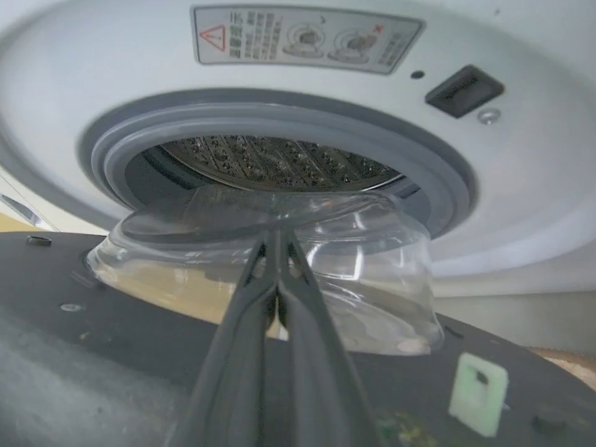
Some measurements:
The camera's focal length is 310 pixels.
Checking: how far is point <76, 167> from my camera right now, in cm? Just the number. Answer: 21.7
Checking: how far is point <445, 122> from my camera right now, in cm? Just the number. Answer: 15.1
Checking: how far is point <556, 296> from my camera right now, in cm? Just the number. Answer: 46.8
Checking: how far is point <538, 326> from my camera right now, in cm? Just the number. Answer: 46.5
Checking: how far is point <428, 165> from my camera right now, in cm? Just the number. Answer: 18.9
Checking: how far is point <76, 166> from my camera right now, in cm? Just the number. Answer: 21.5
